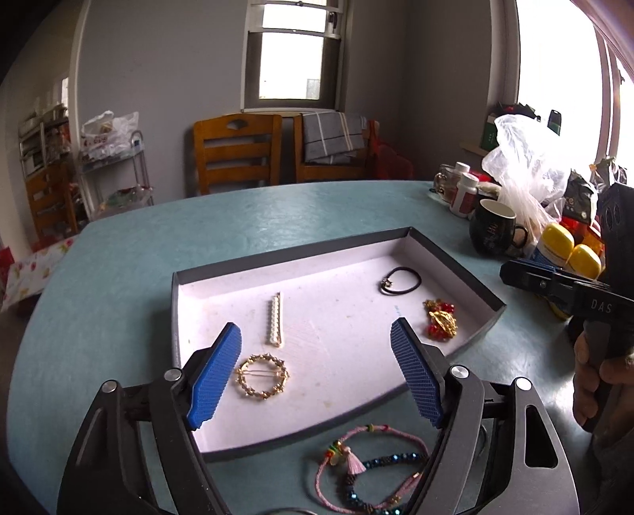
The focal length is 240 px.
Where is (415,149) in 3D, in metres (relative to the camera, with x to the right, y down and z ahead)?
(0.539, -0.613, 1.163)

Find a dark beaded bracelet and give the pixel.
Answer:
[390,462]

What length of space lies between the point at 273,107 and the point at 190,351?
4.245 ft

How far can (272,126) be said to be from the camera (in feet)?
3.258

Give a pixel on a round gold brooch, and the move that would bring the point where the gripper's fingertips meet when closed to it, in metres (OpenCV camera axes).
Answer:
[262,375], offset (-0.043, 0.054, 0.042)

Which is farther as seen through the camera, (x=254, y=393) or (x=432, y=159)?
(x=432, y=159)

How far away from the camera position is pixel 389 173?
111.1 cm

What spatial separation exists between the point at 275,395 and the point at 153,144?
4.098ft

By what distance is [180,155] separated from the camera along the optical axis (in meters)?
0.985

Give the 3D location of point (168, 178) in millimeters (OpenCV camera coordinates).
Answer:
(-756, -421, 1023)

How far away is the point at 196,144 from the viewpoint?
36.53 inches

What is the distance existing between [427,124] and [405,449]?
133.8 centimetres

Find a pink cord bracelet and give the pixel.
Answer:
(357, 468)

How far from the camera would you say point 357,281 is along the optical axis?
0.277 meters

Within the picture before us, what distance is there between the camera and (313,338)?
21.0 cm

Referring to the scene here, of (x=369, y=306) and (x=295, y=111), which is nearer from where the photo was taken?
(x=369, y=306)

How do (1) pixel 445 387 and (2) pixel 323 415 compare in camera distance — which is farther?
(2) pixel 323 415

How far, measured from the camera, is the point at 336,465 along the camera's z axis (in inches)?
4.79

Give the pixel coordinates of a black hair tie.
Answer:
[400,280]

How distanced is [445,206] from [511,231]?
8.51 inches

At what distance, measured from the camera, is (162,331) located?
199 mm

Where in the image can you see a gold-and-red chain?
[441,319]

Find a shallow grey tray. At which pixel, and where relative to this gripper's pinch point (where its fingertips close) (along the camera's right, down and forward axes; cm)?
(293,252), offset (-2.5, -4.4, 12.7)
